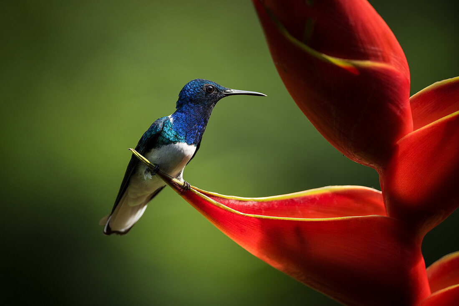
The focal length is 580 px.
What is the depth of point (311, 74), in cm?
18.5
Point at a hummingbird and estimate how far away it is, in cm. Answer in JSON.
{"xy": [165, 151], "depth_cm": 29.5}
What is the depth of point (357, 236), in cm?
19.3
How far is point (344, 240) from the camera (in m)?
0.19
